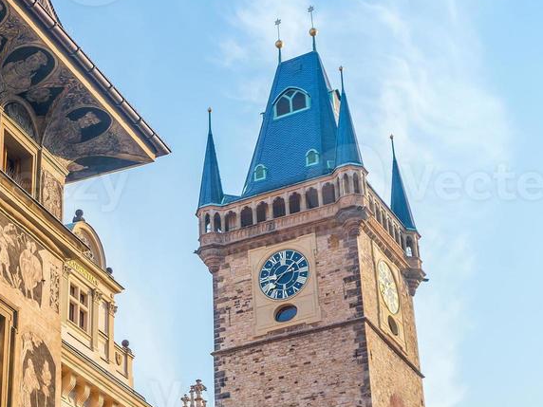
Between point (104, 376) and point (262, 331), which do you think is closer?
point (104, 376)

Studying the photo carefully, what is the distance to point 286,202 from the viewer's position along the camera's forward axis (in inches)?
2145

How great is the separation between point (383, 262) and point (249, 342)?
6.95m

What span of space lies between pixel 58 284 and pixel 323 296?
1292 inches

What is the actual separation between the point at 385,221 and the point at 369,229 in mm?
3362

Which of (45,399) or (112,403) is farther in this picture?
(112,403)

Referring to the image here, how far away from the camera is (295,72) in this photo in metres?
63.0

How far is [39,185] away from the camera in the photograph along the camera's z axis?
1910 centimetres

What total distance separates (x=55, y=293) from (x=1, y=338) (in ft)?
6.60

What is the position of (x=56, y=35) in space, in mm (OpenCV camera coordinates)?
(-3036, -2378, 18135)

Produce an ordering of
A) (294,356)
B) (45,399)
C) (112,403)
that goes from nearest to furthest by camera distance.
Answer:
1. (45,399)
2. (112,403)
3. (294,356)

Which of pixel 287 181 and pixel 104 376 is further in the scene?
pixel 287 181

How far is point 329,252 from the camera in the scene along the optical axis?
51950 mm

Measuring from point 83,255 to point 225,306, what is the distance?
33217 millimetres

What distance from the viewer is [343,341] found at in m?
49.8

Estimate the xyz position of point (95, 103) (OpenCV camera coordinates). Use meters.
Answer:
(-2.67, -1.51, 19.48)

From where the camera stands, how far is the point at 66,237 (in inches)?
740

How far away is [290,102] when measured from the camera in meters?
61.3

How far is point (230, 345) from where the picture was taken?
171 ft

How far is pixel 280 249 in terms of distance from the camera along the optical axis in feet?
176

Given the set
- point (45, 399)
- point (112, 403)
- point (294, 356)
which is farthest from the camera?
point (294, 356)

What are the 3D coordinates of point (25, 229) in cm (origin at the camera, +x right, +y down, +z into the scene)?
(-344, 36, 1787)

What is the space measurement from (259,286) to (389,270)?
584cm
